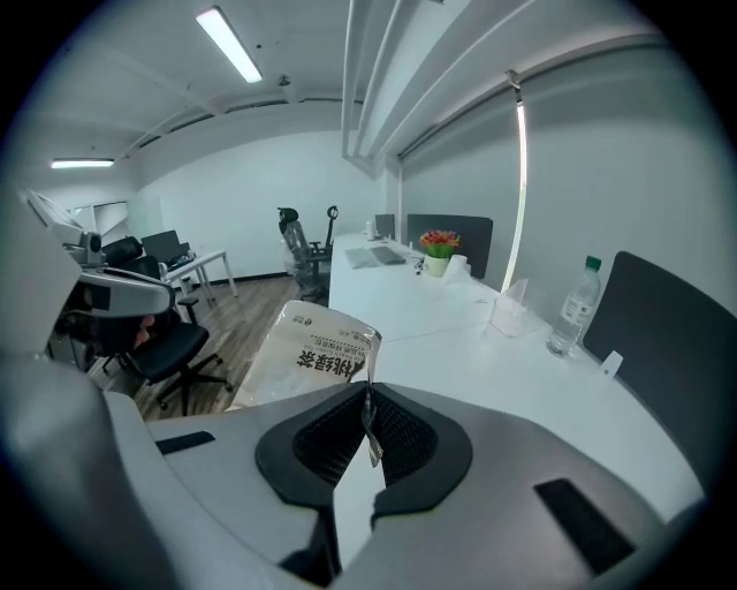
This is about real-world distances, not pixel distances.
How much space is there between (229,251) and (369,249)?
3024mm

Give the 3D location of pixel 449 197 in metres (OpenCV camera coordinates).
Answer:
(0.611, -0.764, 1.149)

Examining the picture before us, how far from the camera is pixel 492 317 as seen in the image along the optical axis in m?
0.396

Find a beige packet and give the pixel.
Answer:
[305,358]

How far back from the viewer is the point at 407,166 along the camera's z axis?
1.767 metres

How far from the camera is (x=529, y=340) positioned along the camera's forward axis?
1.059 feet

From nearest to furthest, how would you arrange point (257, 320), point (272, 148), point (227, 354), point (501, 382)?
point (501, 382) → point (227, 354) → point (257, 320) → point (272, 148)

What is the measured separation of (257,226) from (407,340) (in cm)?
329.7

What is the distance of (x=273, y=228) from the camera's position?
2679 mm

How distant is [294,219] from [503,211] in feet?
6.245

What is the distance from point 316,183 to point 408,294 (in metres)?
2.871

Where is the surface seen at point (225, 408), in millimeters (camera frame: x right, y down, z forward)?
(-958, 734, 848)

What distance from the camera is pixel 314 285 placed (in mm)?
1800

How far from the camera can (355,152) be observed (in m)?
2.286

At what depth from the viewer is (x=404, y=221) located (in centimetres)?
212.3

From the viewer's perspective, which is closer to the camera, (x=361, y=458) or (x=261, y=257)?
(x=361, y=458)

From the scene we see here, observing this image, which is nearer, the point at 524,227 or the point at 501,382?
the point at 501,382

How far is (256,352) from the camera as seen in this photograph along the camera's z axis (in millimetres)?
1364
